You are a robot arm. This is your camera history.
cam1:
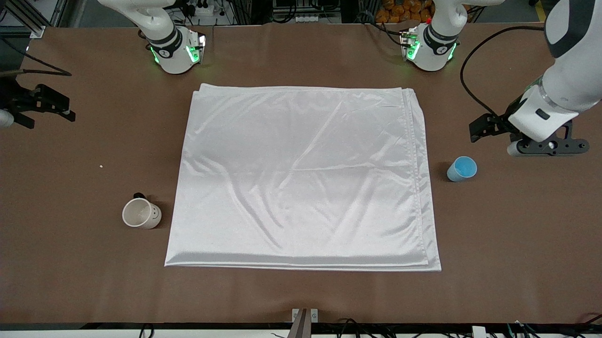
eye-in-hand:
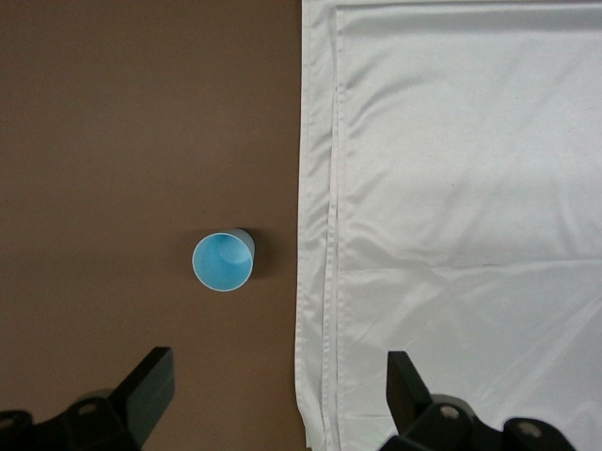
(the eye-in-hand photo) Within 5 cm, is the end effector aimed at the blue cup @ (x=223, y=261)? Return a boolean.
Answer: False
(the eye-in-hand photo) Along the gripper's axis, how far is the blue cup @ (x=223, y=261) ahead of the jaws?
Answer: The blue cup @ (x=223, y=261): 37.4 cm.
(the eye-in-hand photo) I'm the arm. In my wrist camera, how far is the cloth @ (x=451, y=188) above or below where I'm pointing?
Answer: 8.9 cm up in the wrist view.
